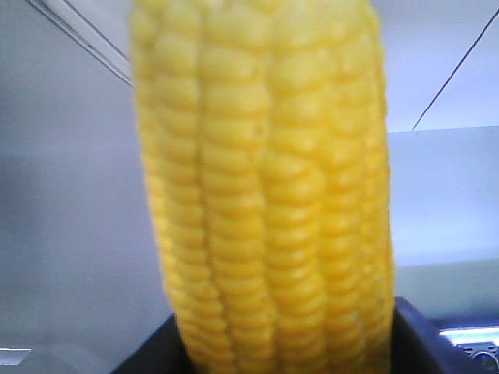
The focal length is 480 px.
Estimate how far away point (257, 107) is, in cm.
7.1
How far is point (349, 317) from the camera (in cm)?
8.8
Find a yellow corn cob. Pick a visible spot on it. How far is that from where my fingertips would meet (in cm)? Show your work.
Where the fingertips would meet: at (290, 333), depth ≈ 12.0 cm
Yellow corn cob: at (261, 107), depth ≈ 7.1 cm
Ahead = object depth - fingertip depth = 7.1 - 12.0 = -4.9 cm
Right of the fingertips ≈ -0.5 cm
Down from the fingertips ≈ -4.6 cm
Straight-line distance = √(ahead² + right² + down²) = √((-4.9)² + (-0.5)² + (-4.6)²) = 6.7 cm
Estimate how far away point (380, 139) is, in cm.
8.6
